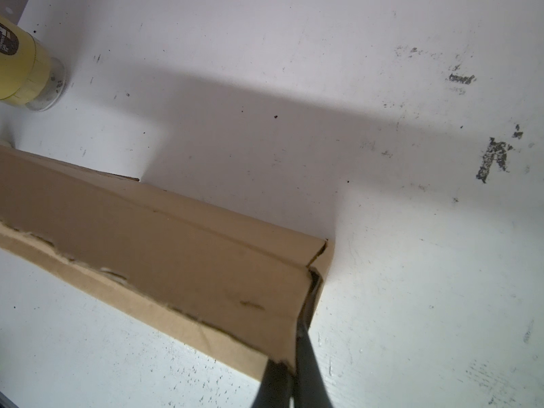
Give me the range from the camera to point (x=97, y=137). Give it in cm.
About 38.5 cm.
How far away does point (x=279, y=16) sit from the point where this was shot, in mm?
That's 319 mm.
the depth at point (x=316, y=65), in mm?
Looks like 294 mm.
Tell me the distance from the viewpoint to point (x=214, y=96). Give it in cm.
It's roughly 33.2 cm from the lens.
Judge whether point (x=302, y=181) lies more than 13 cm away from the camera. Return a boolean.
True
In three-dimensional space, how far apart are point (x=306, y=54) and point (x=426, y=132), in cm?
Around 17.8 cm, point to point.
